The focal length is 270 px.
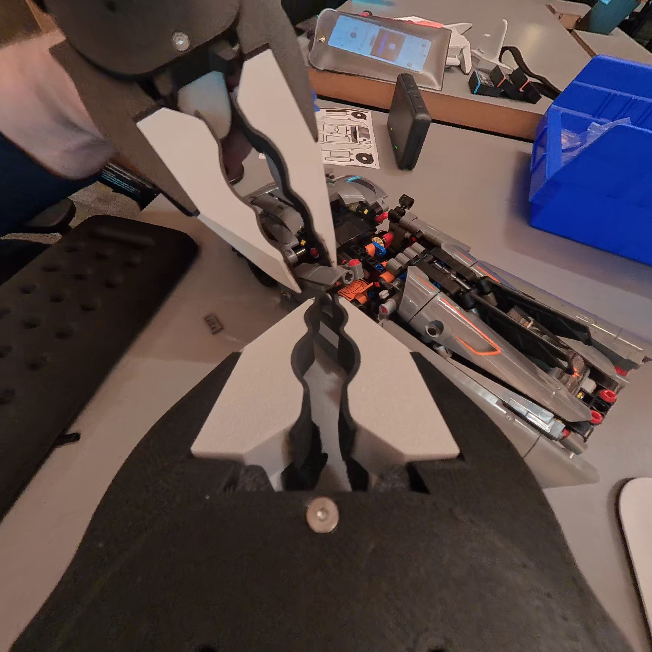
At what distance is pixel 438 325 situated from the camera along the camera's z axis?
0.146 m

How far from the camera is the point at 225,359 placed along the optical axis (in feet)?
0.297

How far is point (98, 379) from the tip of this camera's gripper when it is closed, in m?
0.154

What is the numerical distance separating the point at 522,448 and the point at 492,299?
2.98 inches

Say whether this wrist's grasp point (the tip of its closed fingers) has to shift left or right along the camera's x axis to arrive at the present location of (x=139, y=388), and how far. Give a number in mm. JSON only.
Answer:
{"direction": "left", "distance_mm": 123}

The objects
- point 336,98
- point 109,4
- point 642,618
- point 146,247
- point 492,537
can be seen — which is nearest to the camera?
point 492,537

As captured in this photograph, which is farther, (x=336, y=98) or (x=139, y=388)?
(x=336, y=98)

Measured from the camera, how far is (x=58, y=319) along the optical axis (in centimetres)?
17.7

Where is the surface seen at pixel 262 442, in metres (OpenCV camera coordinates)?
(-0.015, 0.028, 0.065)

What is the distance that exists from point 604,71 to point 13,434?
0.631 metres

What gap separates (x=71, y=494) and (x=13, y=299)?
0.134 m

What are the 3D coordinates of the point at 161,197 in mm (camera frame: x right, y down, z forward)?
(-170, -133, 281)

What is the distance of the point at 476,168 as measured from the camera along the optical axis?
0.362 metres

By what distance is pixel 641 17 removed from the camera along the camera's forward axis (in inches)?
35.87

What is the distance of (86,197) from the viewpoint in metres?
1.038

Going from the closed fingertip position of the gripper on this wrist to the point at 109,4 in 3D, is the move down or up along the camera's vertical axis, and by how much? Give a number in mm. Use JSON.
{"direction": "up", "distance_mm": 106}

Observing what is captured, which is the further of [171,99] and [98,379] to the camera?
[98,379]

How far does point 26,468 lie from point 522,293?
27.9cm

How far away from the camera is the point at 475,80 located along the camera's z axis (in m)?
0.410

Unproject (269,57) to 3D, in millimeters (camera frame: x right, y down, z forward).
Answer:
(-25, -120, 123)

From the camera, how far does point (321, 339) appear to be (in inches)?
8.19

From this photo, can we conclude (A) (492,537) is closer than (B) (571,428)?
Yes

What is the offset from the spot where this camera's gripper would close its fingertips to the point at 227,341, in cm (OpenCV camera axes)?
(-7.3, 2.6, 5.0)

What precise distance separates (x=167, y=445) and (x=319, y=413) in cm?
12.3

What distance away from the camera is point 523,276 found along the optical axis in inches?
10.32

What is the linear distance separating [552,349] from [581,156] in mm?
224

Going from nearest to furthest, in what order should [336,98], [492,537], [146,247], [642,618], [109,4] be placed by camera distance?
[492,537] → [109,4] → [642,618] → [146,247] → [336,98]
